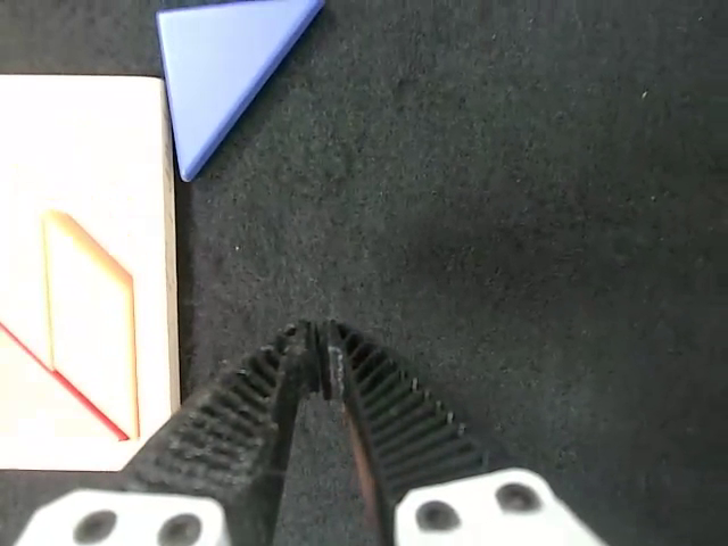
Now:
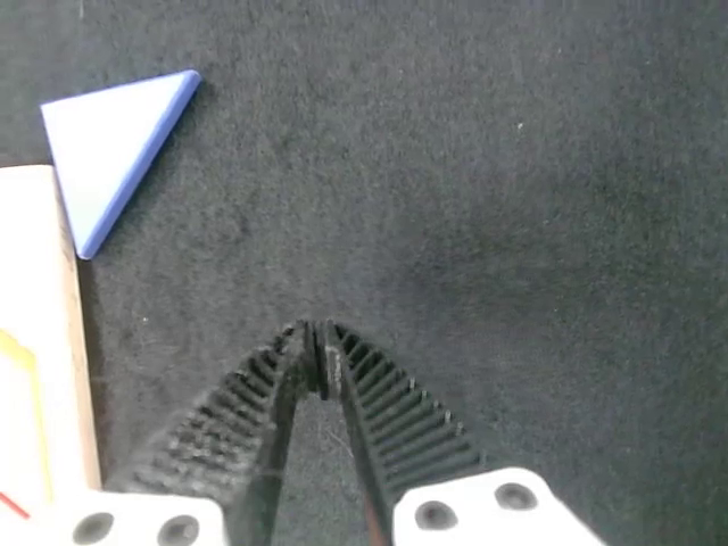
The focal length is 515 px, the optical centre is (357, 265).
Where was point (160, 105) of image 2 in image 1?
[278, 30]
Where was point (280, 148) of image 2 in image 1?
[394, 89]
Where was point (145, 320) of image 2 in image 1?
[237, 248]
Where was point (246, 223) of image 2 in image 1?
[351, 163]
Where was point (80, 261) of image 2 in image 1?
[180, 182]
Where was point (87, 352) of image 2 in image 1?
[177, 273]
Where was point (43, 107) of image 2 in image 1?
[161, 16]
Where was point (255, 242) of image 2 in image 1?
[356, 184]
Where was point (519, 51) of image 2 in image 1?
[656, 17]
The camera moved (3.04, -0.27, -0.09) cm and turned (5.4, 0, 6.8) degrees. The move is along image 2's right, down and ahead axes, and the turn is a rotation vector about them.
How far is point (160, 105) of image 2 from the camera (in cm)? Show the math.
Same point in image 1: (278, 30)
Lens distortion: small
Corrected for the turn = (278, 30) rotated by (-5.4, 0, -6.8) degrees = (257, 97)
Disparity in x = 257 - 160 = 97 px
Pixels from centre = 257 - 357 = -100 px
Depth = (focal length * move right - pixels from centre * move ahead) / disparity = (515 * 3.04 - (-100) * (-0.09)) / 97 = (1565.6 - 9) / 97 = 1556.6 / 97 = 16.0 cm
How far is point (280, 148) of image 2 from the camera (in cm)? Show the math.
Same point in image 1: (394, 89)
Lens distortion: small
Corrected for the turn = (394, 89) rotated by (-5.4, 0, -6.8) degrees = (375, 139)
Disparity in x = 375 - 280 = 95 px
Pixels from centre = 375 - 357 = 18 px
Depth = (focal length * move right - pixels from centre * move ahead) / disparity = (515 * 3.04 - 18 * (-0.09)) / 95 = (1565.6 - (-1.62)) / 95 = 1567.22 / 95 = 16.5 cm
